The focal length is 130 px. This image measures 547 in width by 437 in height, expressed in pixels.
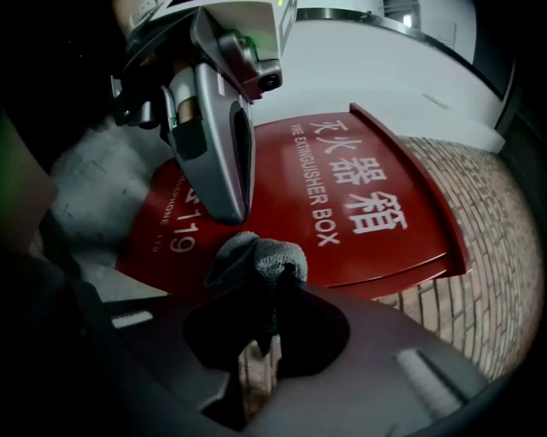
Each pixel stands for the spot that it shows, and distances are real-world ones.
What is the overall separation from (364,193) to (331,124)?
0.16 meters

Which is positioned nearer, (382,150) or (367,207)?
(367,207)

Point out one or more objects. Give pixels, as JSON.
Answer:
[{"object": "grey cloth", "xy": [260, 255]}]

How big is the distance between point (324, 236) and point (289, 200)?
0.182ft

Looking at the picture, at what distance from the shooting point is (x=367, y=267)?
90mm

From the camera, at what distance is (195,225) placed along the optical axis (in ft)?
0.54

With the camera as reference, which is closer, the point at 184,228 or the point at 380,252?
the point at 380,252

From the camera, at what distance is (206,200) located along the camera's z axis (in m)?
0.08

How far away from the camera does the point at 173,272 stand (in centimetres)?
13.9

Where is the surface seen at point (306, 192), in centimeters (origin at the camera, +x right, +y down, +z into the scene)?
(3.8, -2.6, 14.2)

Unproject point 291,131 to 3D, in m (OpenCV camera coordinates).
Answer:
(0.034, -0.153, 0.212)

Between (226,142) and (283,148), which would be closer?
(226,142)

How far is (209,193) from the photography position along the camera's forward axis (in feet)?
0.24

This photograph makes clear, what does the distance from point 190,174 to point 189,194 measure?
0.18 m

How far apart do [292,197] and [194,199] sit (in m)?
0.16

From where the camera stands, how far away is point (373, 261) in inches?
3.57

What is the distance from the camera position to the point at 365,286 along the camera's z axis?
0.09 metres

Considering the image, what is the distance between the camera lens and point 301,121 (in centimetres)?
22.2
